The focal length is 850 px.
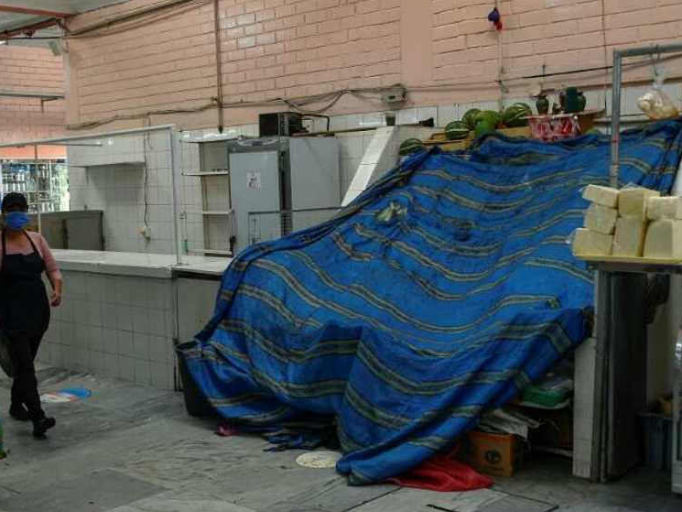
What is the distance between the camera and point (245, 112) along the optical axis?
9.50m

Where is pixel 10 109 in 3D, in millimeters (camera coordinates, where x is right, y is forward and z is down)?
(-5804, 14646, -2576)

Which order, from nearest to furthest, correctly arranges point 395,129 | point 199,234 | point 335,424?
point 335,424
point 395,129
point 199,234

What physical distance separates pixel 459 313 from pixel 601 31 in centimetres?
333

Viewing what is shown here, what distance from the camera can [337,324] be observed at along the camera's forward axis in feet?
15.9

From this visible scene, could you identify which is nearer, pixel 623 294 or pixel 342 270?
pixel 623 294

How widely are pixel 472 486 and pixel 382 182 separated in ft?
8.30

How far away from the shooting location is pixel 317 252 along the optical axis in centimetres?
561

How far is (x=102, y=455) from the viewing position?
194 inches

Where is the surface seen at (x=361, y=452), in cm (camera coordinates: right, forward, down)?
(11, 448, 104)

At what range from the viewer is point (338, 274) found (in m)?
5.36

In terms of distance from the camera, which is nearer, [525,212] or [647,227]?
[647,227]

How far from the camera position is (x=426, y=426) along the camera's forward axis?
439 cm

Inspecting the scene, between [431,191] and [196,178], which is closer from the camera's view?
[431,191]

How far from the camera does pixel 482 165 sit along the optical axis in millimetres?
5972

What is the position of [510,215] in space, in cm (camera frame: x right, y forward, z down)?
(106, 542, -25)

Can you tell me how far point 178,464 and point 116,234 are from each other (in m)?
6.86

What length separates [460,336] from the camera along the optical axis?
457 cm

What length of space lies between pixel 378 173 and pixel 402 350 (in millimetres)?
2708

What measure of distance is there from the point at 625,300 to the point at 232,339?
243 cm

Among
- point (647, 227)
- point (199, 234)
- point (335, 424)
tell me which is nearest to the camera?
point (647, 227)

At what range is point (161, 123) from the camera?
1034 centimetres

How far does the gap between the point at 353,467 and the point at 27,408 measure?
2.63 meters
